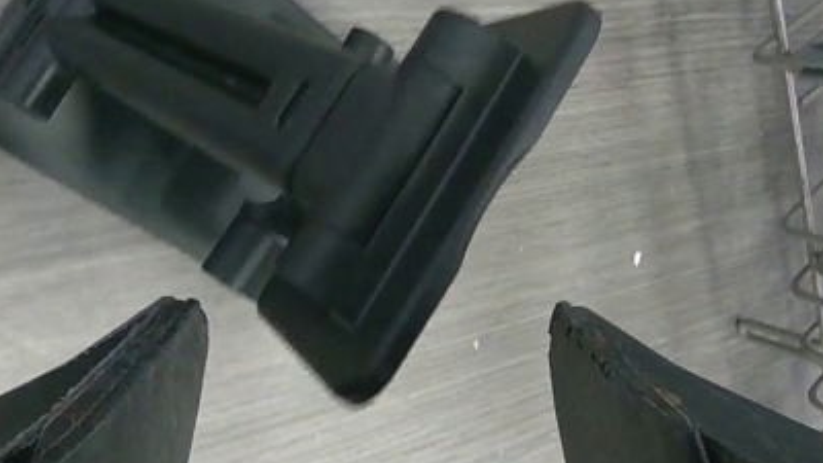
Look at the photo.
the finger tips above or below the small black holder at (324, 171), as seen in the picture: Below.
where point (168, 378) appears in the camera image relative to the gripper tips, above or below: Below.
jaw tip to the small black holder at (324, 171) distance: 4 centimetres.
